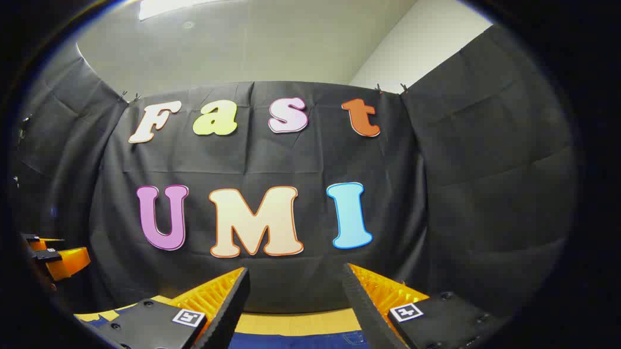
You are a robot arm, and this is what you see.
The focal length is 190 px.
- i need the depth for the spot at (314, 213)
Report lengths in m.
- ~0.715m
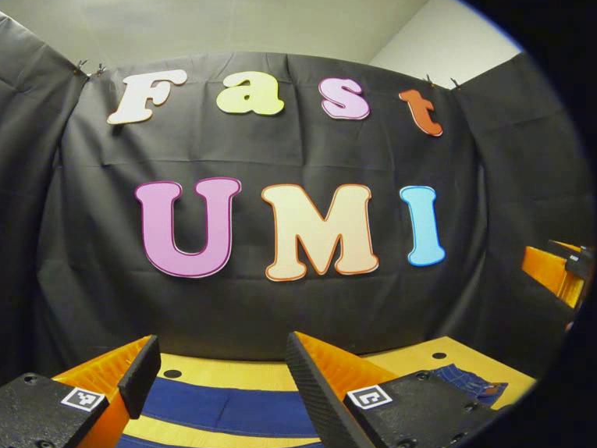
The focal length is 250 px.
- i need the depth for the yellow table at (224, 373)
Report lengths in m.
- ~0.588m
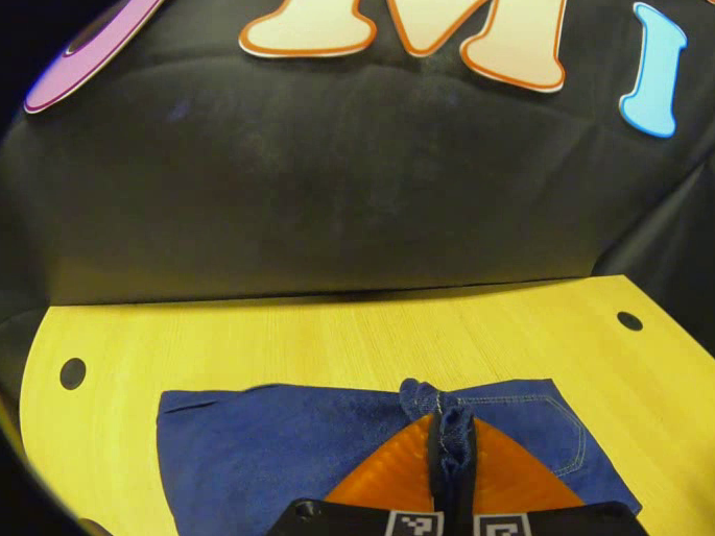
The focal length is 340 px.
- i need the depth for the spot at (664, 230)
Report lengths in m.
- ~0.458m
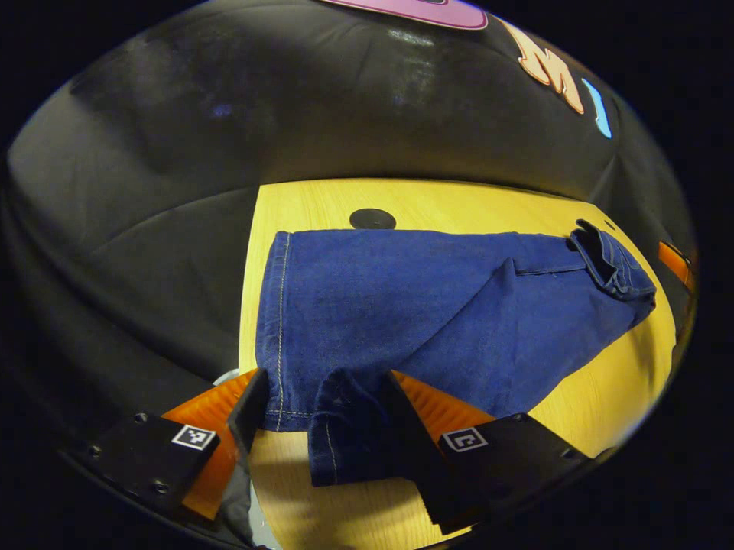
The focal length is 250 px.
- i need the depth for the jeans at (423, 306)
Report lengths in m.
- ~0.191m
